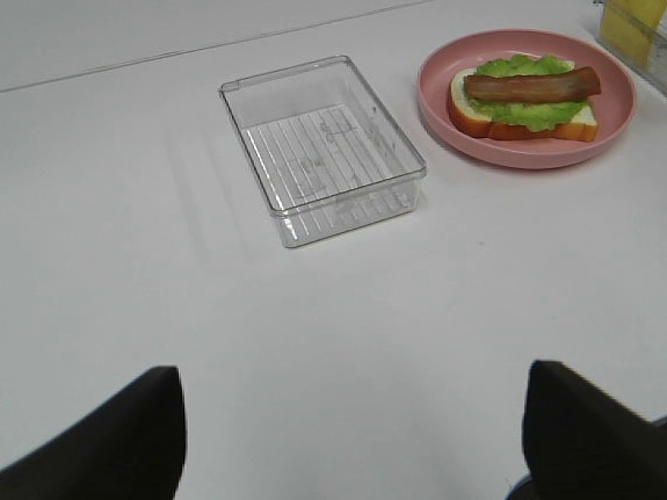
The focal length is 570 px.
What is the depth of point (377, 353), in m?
0.408
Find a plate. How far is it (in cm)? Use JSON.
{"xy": [614, 104], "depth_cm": 56.0}
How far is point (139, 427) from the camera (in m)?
0.096
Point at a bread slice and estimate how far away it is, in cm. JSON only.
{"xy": [472, 122], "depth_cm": 54.5}
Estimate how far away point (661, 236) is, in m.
0.474
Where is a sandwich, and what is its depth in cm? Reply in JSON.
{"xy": [521, 98], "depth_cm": 54.4}
